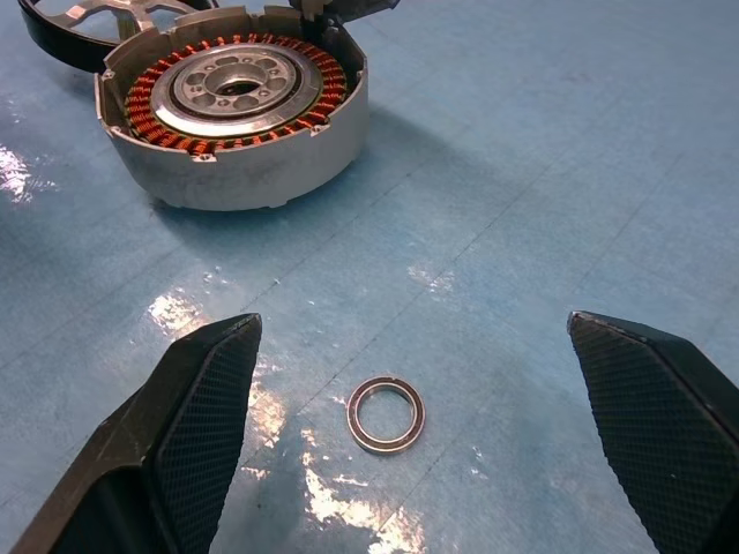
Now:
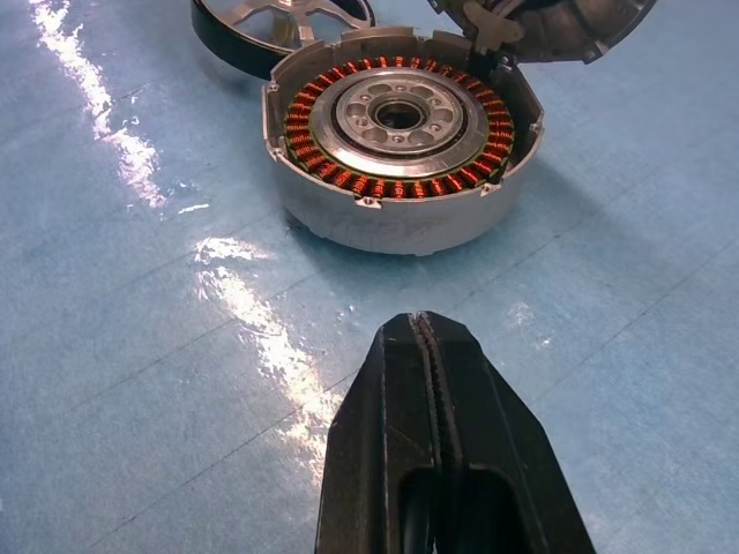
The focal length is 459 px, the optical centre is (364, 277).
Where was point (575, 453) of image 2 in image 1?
[436, 354]
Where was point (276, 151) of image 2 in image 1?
[113, 129]
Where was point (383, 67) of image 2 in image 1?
[221, 45]
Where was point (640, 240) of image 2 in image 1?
[483, 166]
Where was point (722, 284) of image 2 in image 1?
[555, 190]
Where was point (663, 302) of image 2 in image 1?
[506, 214]
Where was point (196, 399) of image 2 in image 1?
[66, 380]
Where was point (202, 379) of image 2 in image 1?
[71, 360]
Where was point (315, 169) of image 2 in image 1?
[156, 140]
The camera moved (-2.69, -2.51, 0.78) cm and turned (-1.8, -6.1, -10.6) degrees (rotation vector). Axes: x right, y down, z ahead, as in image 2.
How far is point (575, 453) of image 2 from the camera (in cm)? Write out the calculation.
In image 1: (436, 354)
Lens distortion: small
Without the rotation = (436, 354) rotated by (1.8, 6.1, 10.6) degrees = (472, 357)
Parallax in x = 472 - 575 = -103 px
Pixels from centre = 472 - 364 = 108 px
Depth = (focal length * move right - pixels from centre * move ahead) / parallax = (459 * (-2.69) - 108 * 0.78) / (-103) = (-1234.71 - 84.24) / (-103) = -1318.95 / (-103) = 12.8 cm
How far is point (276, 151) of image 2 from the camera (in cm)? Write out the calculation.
In image 1: (113, 129)
Lens distortion: small
Without the rotation = (113, 129) rotated by (1.8, 6.1, 10.6) degrees = (201, 82)
Parallax in x = 201 - 276 = -75 px
Pixels from centre = 201 - 364 = -163 px
Depth = (focal length * move right - pixels from centre * move ahead) / parallax = (459 * (-2.69) - (-163) * 0.78) / (-75) = (-1234.71 - (-127.14)) / (-75) = -1107.57 / (-75) = 14.8 cm
